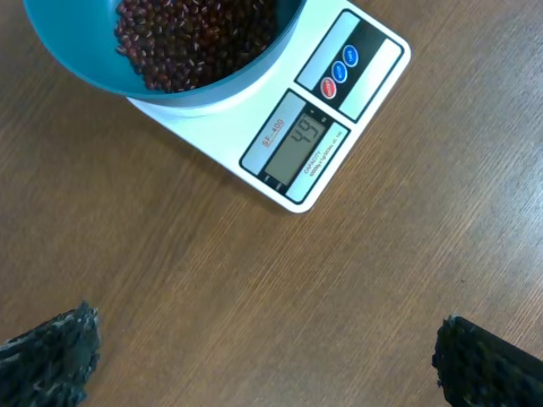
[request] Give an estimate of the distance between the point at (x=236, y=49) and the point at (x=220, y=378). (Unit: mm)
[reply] About 242 mm apart.
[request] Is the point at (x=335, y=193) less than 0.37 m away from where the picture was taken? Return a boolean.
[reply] true
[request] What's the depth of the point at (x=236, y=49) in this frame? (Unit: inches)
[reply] Close to 10.0 in.
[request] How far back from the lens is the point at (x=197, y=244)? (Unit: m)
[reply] 0.289 m from the camera.
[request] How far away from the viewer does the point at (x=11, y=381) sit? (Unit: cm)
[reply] About 6.5 cm from the camera.
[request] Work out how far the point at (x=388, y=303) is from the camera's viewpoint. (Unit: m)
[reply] The depth is 0.273 m.
